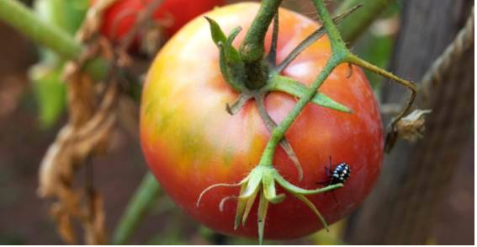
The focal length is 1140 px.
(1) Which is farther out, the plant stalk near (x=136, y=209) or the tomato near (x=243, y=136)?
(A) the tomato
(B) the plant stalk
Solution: B
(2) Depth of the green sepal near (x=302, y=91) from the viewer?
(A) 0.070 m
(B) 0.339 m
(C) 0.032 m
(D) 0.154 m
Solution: B
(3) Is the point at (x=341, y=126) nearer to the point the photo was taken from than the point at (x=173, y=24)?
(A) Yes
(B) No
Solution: A
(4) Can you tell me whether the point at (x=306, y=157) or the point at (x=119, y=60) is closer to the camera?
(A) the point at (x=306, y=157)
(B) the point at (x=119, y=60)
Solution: A
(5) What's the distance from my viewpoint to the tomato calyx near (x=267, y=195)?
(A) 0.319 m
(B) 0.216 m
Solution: A
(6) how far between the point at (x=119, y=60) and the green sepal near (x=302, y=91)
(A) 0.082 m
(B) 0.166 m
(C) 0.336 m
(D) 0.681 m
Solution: B
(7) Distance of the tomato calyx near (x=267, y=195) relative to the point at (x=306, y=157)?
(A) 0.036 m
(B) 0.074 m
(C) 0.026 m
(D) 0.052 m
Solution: C
